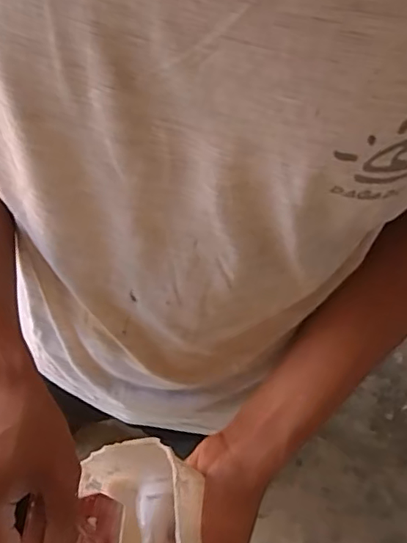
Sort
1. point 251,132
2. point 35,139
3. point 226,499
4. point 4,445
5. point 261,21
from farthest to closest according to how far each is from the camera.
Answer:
point 226,499 > point 4,445 > point 35,139 > point 251,132 > point 261,21

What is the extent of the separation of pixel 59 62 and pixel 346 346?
0.889 feet

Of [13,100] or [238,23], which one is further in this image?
[13,100]

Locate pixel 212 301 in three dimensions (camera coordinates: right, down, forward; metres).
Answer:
(0.005, 0.021, 0.371)

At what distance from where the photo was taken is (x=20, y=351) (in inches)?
13.65

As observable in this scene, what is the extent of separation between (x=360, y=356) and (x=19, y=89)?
0.281 meters

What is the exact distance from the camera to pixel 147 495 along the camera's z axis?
1.381 ft

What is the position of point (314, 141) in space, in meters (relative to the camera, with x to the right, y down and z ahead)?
(0.045, -0.053, 0.246)

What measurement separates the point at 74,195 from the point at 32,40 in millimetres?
93

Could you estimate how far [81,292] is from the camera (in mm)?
381

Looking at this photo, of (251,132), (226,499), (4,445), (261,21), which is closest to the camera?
(261,21)

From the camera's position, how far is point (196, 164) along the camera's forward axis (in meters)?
0.276

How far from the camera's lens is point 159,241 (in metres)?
0.333

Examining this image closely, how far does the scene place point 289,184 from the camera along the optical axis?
10.68 inches

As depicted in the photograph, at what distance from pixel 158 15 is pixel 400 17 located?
0.270 feet

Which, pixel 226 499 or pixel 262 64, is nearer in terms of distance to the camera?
pixel 262 64

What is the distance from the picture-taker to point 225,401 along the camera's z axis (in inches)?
17.96

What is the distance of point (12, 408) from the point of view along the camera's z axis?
1.056ft

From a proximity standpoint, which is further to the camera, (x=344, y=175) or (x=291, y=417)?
(x=291, y=417)

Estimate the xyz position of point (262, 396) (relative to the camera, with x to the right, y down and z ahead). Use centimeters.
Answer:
(4.2, 9.2, 40.9)

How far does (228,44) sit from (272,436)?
0.868 ft

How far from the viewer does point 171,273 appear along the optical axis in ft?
1.160

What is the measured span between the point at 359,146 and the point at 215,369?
9.03 inches
